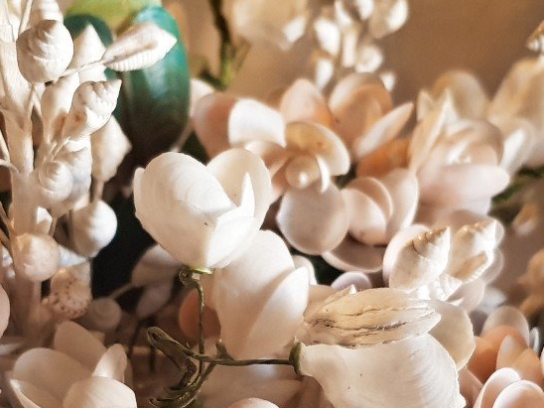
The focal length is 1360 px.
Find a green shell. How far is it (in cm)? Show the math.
Pixel: (156, 94)
Edges: (147, 163), (167, 10)
Span in pixels = sqrt((167 - 147)^2 + (163 - 10)^2) = 154 px
Real span: about 3.0 cm
Depth = focal length * real span / span in pixels = 1360 * 3.0 / 154 = 26.5 cm
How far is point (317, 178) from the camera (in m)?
0.250
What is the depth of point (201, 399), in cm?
23.0
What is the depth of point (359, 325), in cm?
20.1
